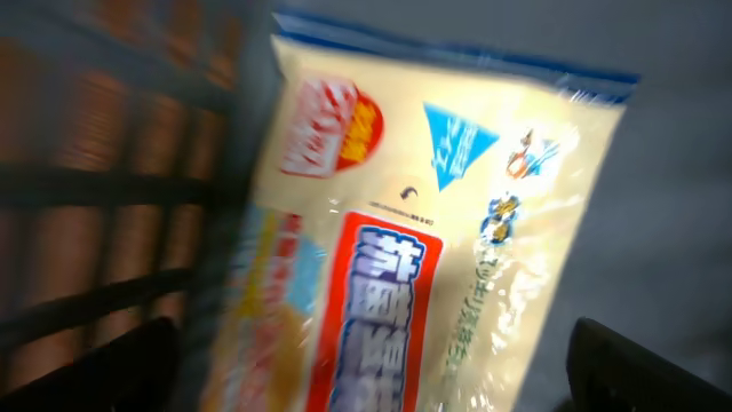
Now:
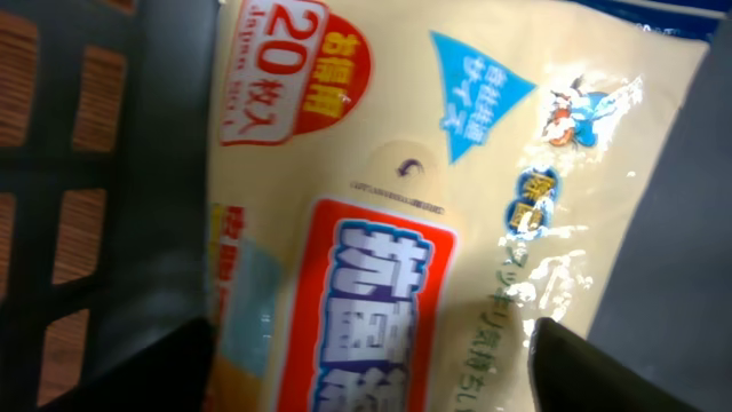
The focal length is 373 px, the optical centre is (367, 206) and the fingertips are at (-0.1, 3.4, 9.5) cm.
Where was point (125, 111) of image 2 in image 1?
[218, 153]
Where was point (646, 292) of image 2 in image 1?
[592, 286]
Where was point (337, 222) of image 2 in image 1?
[358, 227]
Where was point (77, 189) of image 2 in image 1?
[185, 204]
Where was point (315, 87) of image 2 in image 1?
[347, 141]
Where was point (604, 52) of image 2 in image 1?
[548, 112]
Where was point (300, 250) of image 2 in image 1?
[333, 243]
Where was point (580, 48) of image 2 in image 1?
[530, 111]
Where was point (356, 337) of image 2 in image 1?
[371, 304]
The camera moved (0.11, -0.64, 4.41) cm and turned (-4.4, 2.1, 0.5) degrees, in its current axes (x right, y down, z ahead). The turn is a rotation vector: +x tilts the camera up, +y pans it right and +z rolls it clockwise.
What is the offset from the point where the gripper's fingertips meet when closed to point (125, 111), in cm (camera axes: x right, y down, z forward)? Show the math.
In image 1: (218, 153)
Lens distortion: small
With the camera's turn undone = (218, 153) rotated by (4.4, -2.1, -0.5) degrees = (199, 124)
Shift in x = 199 - 125 = 74 px
Pixels from centre = 199 - 367 = -168 px
Depth = (focal length * move right - pixels from centre * move ahead) / shift = (373 * 0.11 - (-168) * 4.41) / 74 = (41.03 - (-740.88)) / 74 = 781.91 / 74 = 10.6 cm
Right of the camera = (x - centre x) * depth / focal length = (125 - 367) * 10.6 / 373 = -6.9 cm
Down from the camera = (y - centre y) * depth / focal length = (111 - 206) * 10.6 / 373 = -2.7 cm
Offset = (right, down, depth) - fingertips = (-6.9, -2.7, 10.6) - (-0.1, 3.4, 9.5) = (-6.8, -6.1, 1.1) cm
Would the fingertips close on that exact spot? no
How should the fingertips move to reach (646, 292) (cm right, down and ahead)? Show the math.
In image 1: (592, 286)
Lens distortion: small
With the camera's turn undone = (592, 286) rotated by (4.4, -2.1, -0.5) degrees = (572, 253)
Shift in x = 572 - 646 = -74 px
Pixels from centre = 572 - 367 = 205 px
Depth = (focal length * move right - pixels from centre * move ahead) / shift = (373 * 0.11 - 205 * 4.41) / (-74) = (41.03 - 904.05) / (-74) = -863.02 / (-74) = 11.7 cm
Right of the camera = (x - centre x) * depth / focal length = (646 - 367) * 11.7 / 373 = 8.8 cm
Down from the camera = (y - centre y) * depth / focal length = (292 - 206) * 11.7 / 373 = 2.7 cm
Offset = (right, down, depth) - fingertips = (8.8, 2.7, 11.7) - (-0.1, 3.4, 9.5) = (8.9, -0.7, 2.2) cm
Would the fingertips close on that exact spot? no
